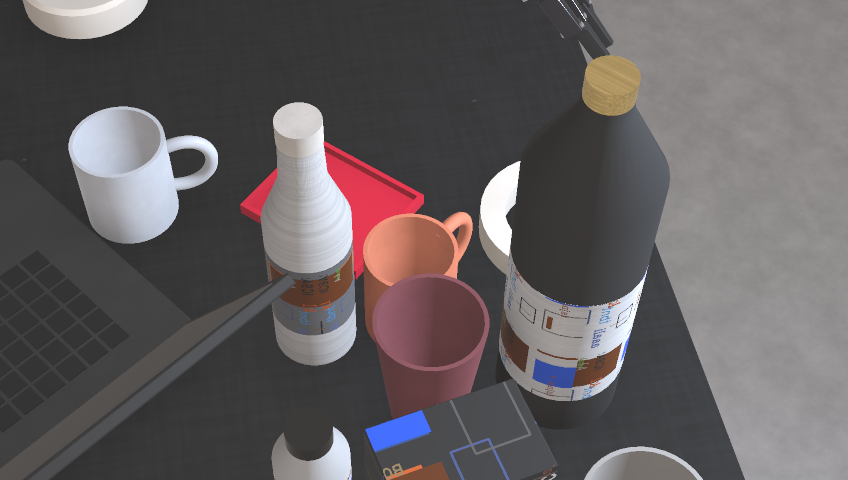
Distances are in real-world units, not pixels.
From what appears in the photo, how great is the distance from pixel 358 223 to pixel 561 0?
0.23m

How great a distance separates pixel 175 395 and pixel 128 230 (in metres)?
0.15

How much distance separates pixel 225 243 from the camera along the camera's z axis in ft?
3.33

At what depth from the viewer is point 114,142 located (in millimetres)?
1017

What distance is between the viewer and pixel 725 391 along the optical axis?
203.2 centimetres

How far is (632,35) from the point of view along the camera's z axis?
2512mm

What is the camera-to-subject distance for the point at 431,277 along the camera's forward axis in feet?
2.83

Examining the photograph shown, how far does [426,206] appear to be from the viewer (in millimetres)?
1041

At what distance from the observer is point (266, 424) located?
3.013 ft

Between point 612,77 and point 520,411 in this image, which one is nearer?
point 612,77

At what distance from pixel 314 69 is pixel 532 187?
43.2 centimetres

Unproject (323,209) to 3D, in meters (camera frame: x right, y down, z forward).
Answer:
(-0.064, -0.019, 0.827)

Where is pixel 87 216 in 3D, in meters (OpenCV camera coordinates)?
(-0.267, -0.019, 1.028)

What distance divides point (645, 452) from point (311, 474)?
0.669ft

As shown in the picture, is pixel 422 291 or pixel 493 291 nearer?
pixel 422 291

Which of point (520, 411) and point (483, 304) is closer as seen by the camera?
point (520, 411)

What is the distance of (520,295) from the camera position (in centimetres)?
82.4
